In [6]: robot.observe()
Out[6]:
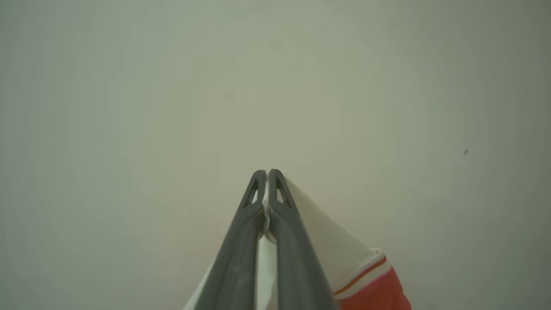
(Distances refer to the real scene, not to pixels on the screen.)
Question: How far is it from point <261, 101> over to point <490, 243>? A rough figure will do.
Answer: About 37 cm.

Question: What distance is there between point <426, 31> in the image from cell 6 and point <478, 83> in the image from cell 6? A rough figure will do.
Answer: About 9 cm.

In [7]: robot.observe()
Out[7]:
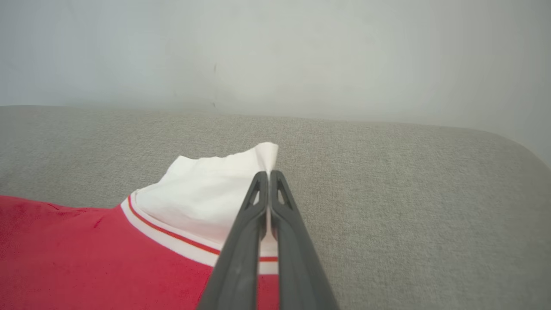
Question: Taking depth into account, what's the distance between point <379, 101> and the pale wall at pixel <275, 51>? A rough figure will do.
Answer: About 22 cm.

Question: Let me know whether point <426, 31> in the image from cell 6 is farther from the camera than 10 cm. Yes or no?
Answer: Yes.

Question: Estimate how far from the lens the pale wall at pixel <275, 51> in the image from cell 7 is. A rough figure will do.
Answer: About 38 cm.

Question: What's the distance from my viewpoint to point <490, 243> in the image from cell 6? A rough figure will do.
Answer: About 26 cm.

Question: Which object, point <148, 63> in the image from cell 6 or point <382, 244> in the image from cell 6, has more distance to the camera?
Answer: Point <148, 63> in the image from cell 6.

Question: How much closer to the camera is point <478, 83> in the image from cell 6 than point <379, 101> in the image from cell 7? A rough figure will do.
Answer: 17 cm.

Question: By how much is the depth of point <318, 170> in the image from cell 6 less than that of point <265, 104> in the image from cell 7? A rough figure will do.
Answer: 16 cm.

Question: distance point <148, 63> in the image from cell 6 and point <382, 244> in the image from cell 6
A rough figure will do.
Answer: About 47 cm.

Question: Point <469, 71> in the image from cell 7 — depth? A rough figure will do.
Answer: About 35 cm.

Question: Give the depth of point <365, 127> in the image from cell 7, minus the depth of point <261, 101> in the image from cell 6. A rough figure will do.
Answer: -5 cm.

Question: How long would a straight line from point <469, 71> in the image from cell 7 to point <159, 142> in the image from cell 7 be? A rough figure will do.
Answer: About 51 cm.

